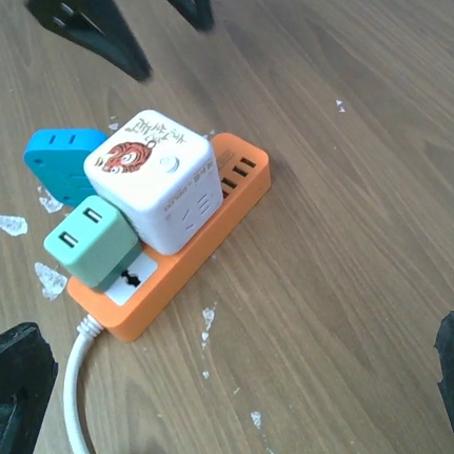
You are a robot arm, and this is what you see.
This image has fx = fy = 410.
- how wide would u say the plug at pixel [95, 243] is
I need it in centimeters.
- ~4.0 cm.
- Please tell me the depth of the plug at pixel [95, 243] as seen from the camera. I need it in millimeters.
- ~221 mm.
